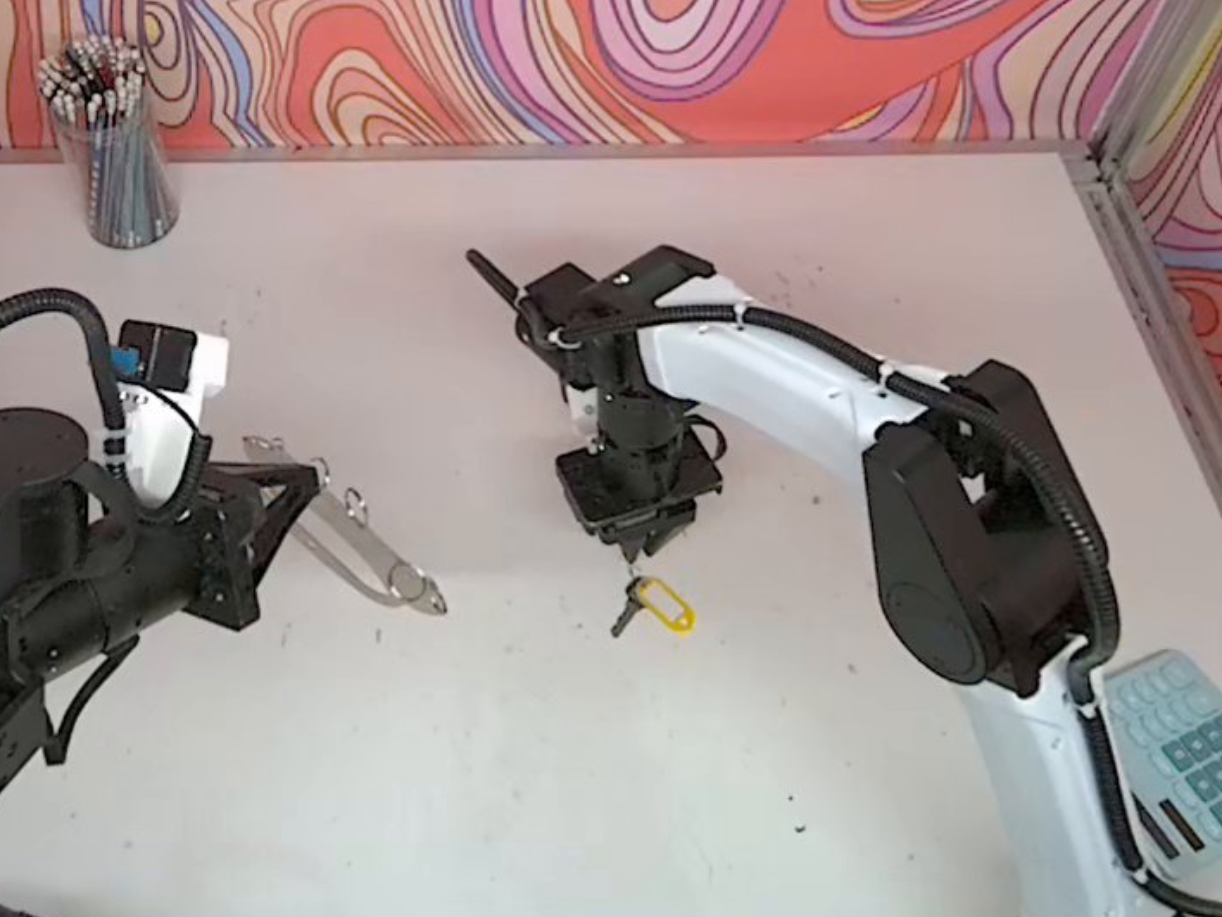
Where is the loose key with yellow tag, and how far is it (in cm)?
(651, 598), 94.5 cm
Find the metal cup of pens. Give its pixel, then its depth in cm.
(95, 92), 104.0 cm
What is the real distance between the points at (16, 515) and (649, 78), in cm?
86.1
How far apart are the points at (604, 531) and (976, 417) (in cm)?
30.2
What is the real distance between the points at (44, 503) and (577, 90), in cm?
83.0
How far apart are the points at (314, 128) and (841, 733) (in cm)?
73.0
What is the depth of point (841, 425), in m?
0.611
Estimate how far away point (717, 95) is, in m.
1.245
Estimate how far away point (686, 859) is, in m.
0.828
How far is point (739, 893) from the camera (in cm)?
81.8
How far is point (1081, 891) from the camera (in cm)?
63.2
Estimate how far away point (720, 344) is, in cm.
68.4
